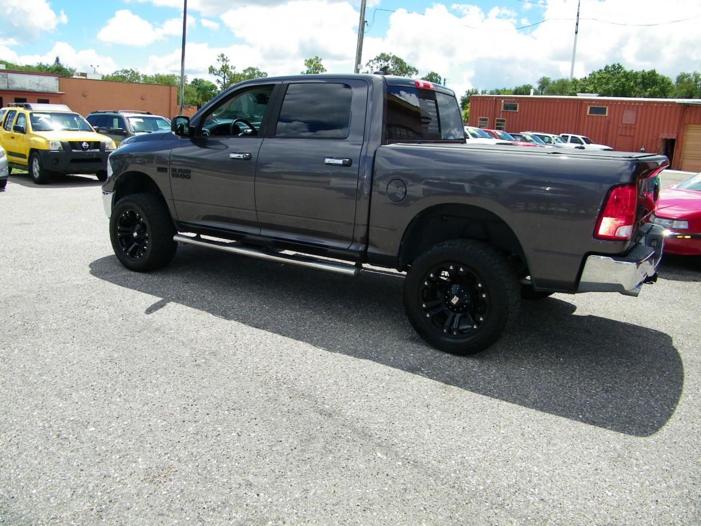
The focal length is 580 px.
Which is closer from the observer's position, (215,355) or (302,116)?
(215,355)

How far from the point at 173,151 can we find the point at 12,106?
1443 centimetres

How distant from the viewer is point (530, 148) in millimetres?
4230

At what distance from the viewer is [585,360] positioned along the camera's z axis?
14.1 ft

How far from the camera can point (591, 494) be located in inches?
108

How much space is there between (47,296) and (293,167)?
253cm

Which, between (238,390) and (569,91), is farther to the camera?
(569,91)

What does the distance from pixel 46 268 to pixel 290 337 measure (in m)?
3.20

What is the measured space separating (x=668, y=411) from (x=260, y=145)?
372 centimetres

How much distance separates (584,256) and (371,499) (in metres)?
2.12

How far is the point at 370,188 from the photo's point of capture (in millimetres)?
4488

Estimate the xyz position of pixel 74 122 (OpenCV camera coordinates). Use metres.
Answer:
(-7.28, -3.71, 15.18)

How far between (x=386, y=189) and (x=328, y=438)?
2.04 metres

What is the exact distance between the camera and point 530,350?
4.45m

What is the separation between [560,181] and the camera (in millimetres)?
3680

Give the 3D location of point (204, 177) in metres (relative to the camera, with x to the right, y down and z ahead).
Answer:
(-1.38, -0.81, 5.45)

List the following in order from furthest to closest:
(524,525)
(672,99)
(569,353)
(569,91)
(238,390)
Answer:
(569,91), (672,99), (569,353), (238,390), (524,525)

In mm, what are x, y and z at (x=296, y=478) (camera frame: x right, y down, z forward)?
(-261, 1035, 2764)

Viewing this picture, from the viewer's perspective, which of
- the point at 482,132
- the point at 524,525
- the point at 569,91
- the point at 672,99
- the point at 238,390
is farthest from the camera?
the point at 569,91

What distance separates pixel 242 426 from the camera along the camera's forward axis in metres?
3.19

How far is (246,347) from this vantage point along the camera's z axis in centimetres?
427

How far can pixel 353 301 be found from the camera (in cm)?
543

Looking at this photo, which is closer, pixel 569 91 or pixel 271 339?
pixel 271 339
